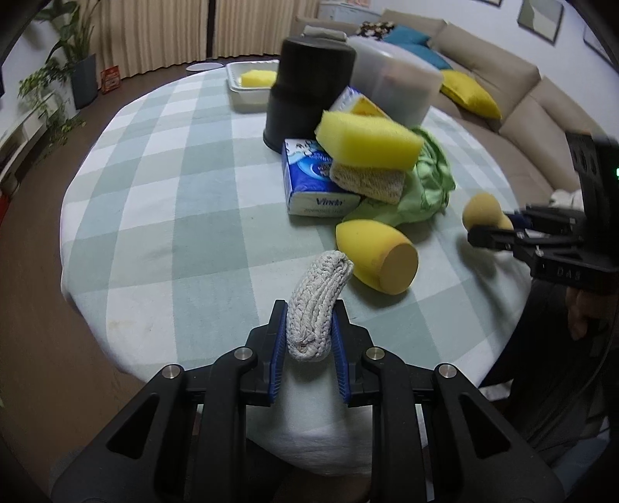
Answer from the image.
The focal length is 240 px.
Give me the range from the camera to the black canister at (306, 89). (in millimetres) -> Close to 172 millimeters.
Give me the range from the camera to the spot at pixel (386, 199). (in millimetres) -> Close to 160 millimeters.
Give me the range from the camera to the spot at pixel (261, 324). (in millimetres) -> Close to 133 millimeters.
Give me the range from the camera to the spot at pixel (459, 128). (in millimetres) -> Close to 394 millimeters.
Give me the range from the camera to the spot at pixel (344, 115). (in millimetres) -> Close to 145 millimeters.
